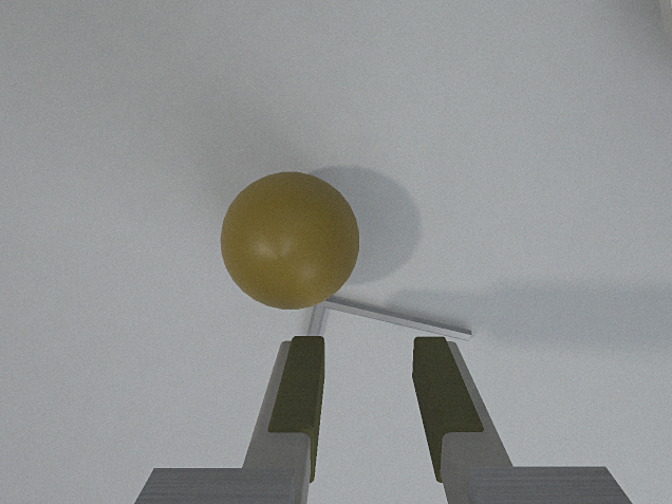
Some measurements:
The ball at (290,240) sideways from the fingers: how far, in cm?
left: 2.0 cm

is it lined up with the surface at (226,402) within 4 cm or not
1. No
2. Yes
1

Check whether the end effector's approach axis comes within 5 cm of the surface at (659,414).
1. No
2. Yes
1

State the up/down offset of the ball at (290,240) from the gripper's pointing line in the gripper's frame.
1. down: 3.3 cm
2. up: 3.3 cm
2

What's the range from the camera to the ball at (290,240)?
1. 26.4 cm
2. 55.3 cm
3. 12.7 cm
4. 115.4 cm
3

In 3D, how far are the fingertips from the hex key at (381,317)?
1. 2.2 cm
2. 3.6 cm
3. 0.8 cm
4. 1.3 cm
2

